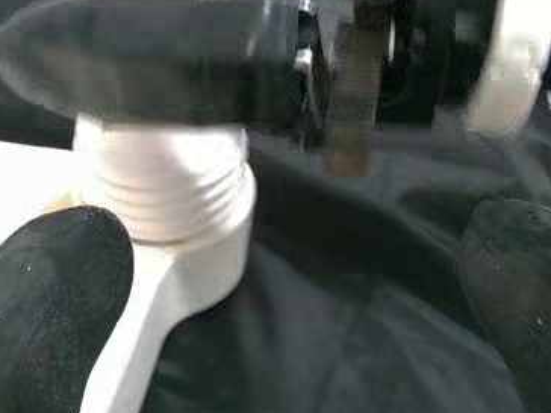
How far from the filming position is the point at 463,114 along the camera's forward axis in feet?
0.395

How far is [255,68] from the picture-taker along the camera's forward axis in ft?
0.310

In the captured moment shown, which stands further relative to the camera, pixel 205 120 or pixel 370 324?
pixel 370 324

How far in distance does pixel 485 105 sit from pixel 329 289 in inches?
4.71

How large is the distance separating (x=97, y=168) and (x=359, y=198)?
0.109 m

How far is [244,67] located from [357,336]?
0.447ft

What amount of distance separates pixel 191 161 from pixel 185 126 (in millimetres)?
63

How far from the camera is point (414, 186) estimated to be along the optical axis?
0.814 feet

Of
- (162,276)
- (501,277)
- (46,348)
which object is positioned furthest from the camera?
(162,276)

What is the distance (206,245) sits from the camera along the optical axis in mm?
186

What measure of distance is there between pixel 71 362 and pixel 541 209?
0.066 m

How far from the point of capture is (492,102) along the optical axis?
0.113 meters

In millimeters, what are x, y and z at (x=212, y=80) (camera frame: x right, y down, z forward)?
(-10, -20, 97)

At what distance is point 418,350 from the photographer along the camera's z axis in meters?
0.207

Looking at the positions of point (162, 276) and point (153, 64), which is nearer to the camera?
point (153, 64)

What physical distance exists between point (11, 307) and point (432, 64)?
0.269 ft

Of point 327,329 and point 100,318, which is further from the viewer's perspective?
point 327,329

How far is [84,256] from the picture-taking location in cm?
8.1

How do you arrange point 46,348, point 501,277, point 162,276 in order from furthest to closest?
point 162,276, point 501,277, point 46,348

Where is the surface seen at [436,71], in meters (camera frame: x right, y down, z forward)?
(0.029, -0.024, 0.113)

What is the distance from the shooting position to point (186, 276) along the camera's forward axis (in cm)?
19.0

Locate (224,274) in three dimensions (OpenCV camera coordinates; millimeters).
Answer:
(-17, 23, 201)

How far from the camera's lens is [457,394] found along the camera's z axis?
0.644ft
